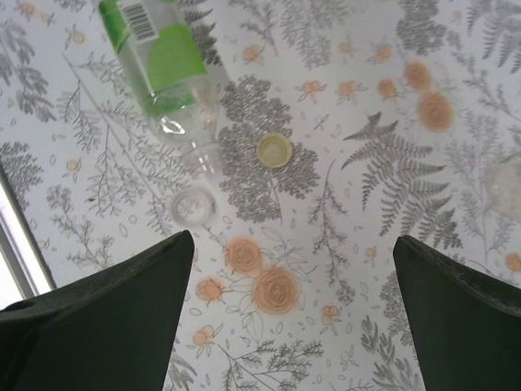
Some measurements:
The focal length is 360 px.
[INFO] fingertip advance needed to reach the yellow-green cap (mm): 158
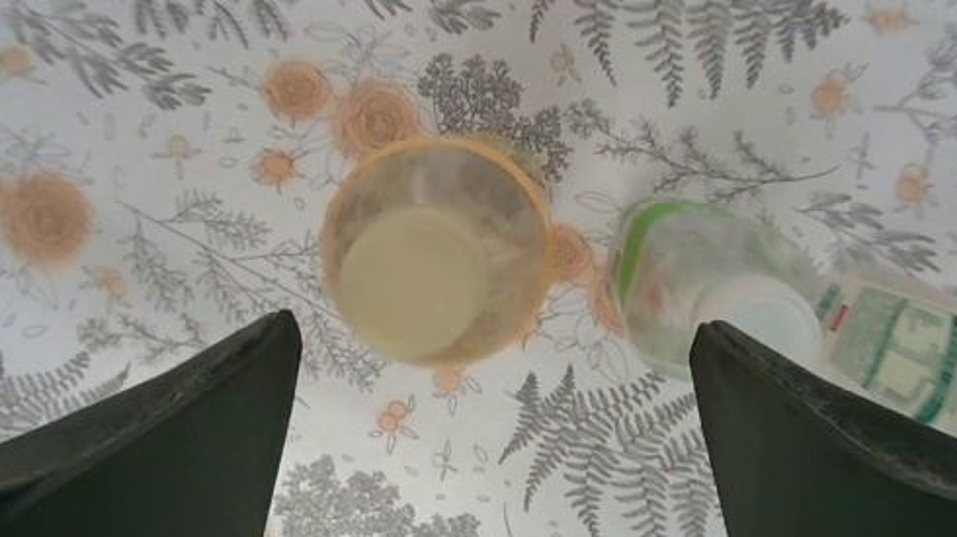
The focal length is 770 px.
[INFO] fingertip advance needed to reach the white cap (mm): 37
